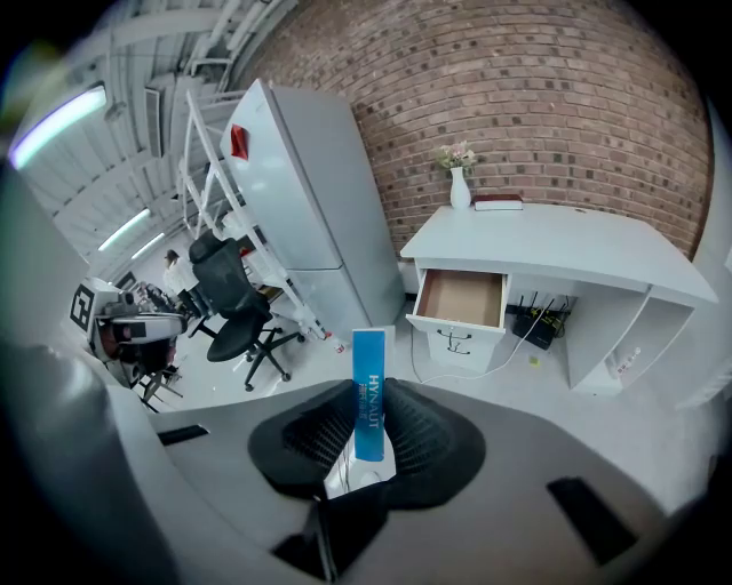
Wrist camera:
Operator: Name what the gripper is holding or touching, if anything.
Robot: A narrow blue box
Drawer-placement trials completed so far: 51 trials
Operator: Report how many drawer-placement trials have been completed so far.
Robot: So far, 51 trials have been completed.
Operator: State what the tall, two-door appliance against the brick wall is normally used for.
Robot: Keeping food and drinks cold
Operator: If I'm looking through this camera, how far away is the desk drawer at (463, 301) (meters)? Just the number.
Robot: 0.654
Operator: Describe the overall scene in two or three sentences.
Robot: A white desk with an open drawer stands against a brick wall, with a vase of flowers and a book-like item on top. To its left are a tall refrigerator and a black office chair, with a person and more equipment further back under bright ceiling lights. In the foreground, a gripper holds a narrow blue box.
